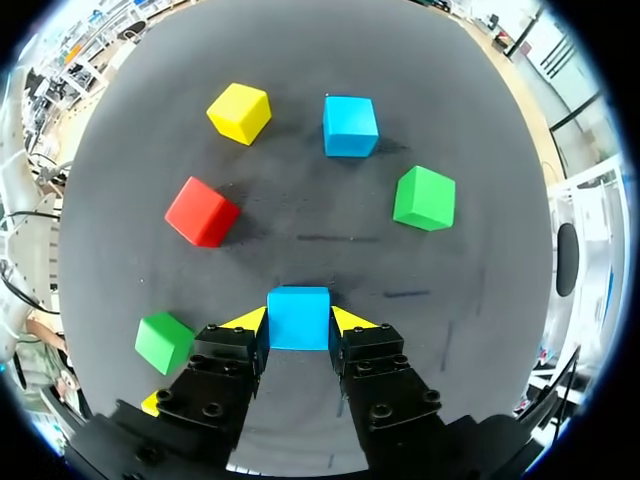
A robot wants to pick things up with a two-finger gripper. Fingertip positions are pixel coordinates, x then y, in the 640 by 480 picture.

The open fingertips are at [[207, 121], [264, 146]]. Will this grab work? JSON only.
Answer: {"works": true}

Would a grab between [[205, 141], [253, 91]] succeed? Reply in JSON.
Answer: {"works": true}

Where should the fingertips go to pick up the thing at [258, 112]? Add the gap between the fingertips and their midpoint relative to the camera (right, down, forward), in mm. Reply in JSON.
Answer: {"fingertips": [[210, 157], [256, 86]], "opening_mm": 72, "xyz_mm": [-54, -87, 134]}

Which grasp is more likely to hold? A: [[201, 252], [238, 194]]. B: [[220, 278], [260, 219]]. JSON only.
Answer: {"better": "A", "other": "misses"}

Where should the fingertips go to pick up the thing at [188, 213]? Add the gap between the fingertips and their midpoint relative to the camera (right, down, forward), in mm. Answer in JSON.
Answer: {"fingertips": [[193, 259], [226, 175]], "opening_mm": 59, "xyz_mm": [-63, -11, 126]}

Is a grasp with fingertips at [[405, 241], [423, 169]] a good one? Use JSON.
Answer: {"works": true}

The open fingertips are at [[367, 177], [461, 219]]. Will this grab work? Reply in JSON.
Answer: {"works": true}

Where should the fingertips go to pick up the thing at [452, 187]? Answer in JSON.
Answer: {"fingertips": [[402, 253], [424, 161]]}

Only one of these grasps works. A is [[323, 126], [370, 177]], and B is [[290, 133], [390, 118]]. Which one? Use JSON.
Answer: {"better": "B", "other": "finger_hits_object"}

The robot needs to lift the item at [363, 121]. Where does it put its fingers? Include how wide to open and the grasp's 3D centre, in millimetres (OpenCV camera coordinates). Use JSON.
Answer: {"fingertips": [[308, 133], [382, 136]], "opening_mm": 52, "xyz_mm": [27, -68, 131]}

